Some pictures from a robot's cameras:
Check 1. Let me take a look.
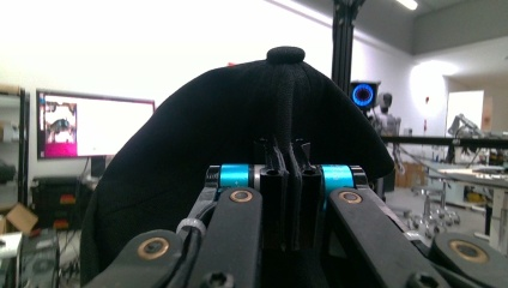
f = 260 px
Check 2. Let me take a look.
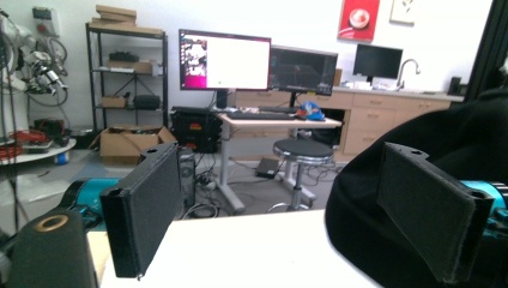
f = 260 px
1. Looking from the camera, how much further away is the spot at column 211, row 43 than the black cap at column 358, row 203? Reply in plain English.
by 4.9 ft
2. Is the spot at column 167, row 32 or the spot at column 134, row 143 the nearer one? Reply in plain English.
The spot at column 134, row 143 is in front.
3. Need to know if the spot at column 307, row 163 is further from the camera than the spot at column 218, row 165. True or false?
false
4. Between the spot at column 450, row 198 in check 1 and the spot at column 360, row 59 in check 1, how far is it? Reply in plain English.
They're about 9.2 ft apart.
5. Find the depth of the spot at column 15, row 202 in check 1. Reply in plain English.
About 7.8 ft from the camera.
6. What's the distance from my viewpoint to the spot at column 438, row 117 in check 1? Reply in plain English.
Somewhere near 17.9 ft.
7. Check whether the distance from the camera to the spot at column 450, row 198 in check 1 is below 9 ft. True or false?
false
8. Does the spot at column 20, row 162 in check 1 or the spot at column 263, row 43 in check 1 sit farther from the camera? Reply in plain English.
The spot at column 263, row 43 in check 1 is the farther one.
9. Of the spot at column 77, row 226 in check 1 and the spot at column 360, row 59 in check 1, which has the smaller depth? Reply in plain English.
Should be the spot at column 77, row 226 in check 1.
